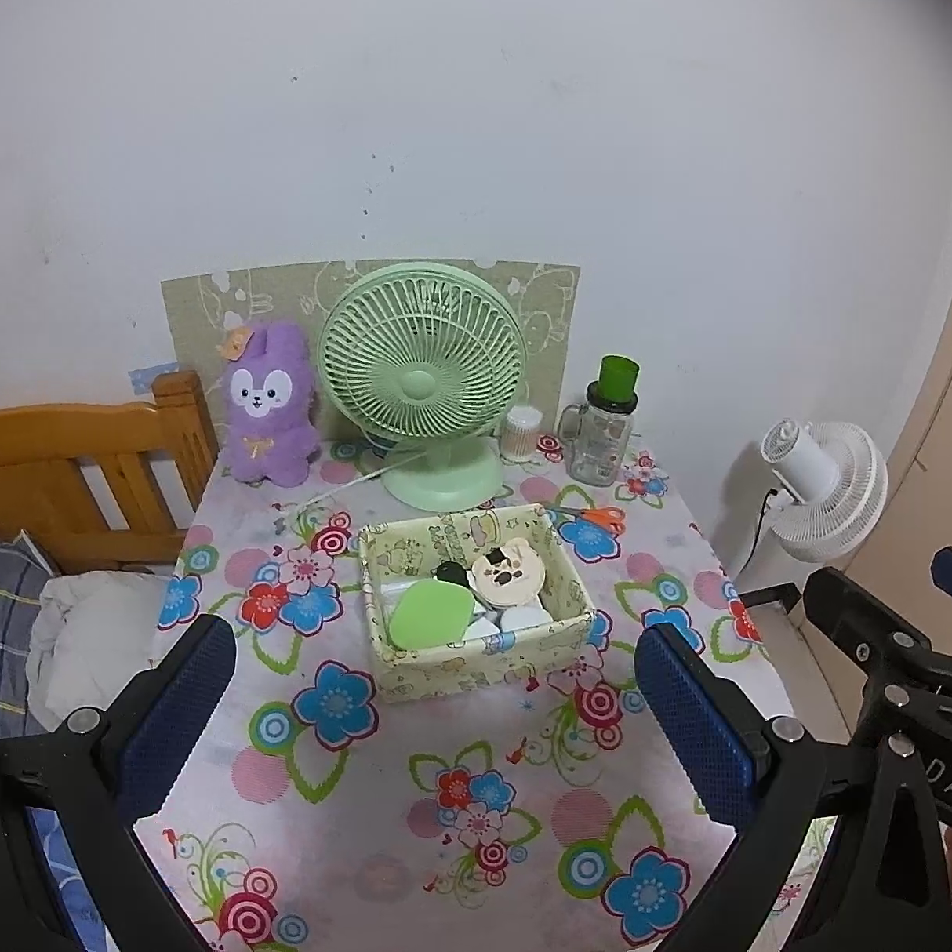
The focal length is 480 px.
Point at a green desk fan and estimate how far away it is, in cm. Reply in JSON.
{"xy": [423, 348], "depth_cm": 44.5}
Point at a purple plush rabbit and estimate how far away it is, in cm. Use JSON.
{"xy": [270, 440], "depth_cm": 62.7}
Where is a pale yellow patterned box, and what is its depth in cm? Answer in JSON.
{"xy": [397, 550], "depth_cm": 49.7}
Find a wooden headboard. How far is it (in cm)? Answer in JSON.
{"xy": [49, 496], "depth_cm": 72.6}
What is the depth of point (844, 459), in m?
0.660
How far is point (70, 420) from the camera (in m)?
0.635
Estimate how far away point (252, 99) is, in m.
0.423
